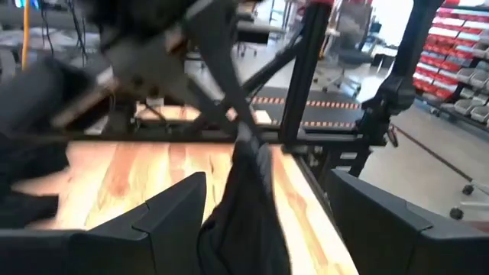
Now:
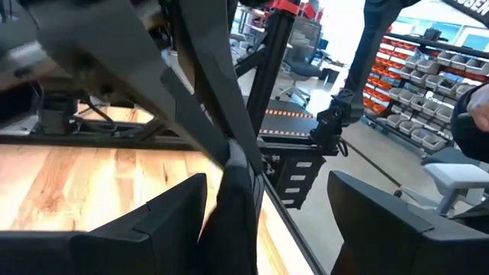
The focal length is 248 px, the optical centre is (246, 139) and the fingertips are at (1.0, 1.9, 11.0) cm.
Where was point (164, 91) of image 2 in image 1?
[192, 97]
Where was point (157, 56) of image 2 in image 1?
[181, 72]
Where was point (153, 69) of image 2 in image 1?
[181, 80]
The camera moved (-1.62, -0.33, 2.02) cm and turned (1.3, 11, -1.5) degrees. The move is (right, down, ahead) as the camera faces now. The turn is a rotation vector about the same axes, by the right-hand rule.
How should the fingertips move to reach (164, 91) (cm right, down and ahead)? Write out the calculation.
Same point in image 1: (192, 97)
Lens distortion: small
With the camera's turn undone = (192, 97) rotated by (-1.3, -11, 1.5) degrees = (141, 98)
Shift in x = 141 − 164 = -23 px
Pixels from centre = 141 − 246 = -105 px
Depth = (focal length × move right − pixels from centre × move ahead) / shift = (248 × (-1.62) − (-105) × 2.02) / (-23) = (-401.76 − (-212.1)) / (-23) = -189.66 / (-23) = 8.2 cm
Right of the camera = (x − centre x) × depth / focal length = (164 − 246) × 8.2 / 248 = -2.7 cm
Down from the camera = (y − centre y) × depth / focal length = (91 − 139) × 8.2 / 248 = -1.6 cm
From the fingertips = (right, down, depth) − fingertips = (-2.7, -1.6, 8.2) − (1.0, 1.9, 11.0) = (-3.7, -3.5, -2.8) cm
Is that point where the fingertips would close? no
